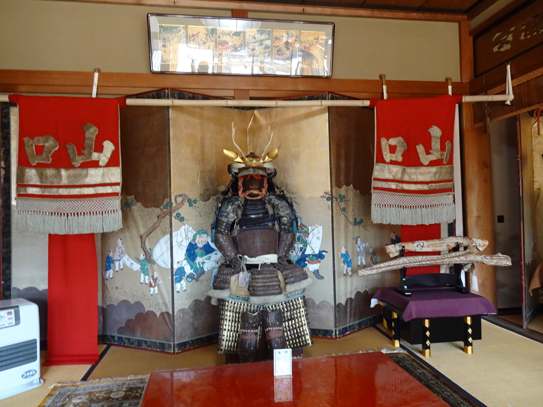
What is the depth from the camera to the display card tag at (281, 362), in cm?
135.7
